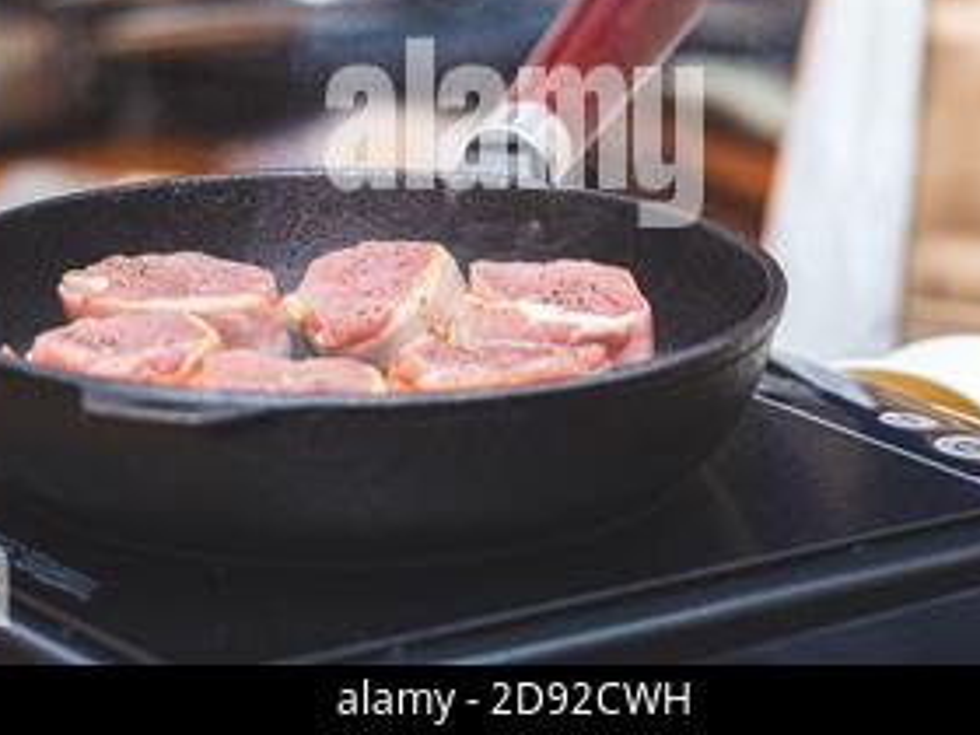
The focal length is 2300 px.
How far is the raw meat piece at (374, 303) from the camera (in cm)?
111.4
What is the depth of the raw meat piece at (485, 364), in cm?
103.2
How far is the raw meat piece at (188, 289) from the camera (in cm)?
111.4
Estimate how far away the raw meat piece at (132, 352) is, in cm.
102.1
